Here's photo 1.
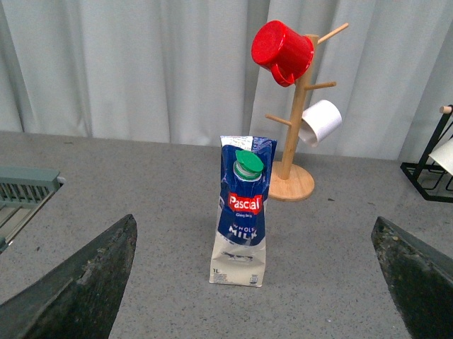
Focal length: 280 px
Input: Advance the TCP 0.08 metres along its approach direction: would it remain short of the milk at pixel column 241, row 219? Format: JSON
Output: {"answer": true}
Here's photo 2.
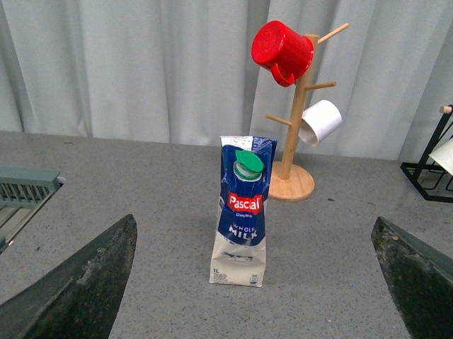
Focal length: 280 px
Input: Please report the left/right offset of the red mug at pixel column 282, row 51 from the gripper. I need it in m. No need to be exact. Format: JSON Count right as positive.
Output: {"right_m": 0.07}
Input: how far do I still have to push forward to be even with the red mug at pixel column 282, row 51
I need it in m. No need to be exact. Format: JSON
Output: {"answer_m": 0.35}
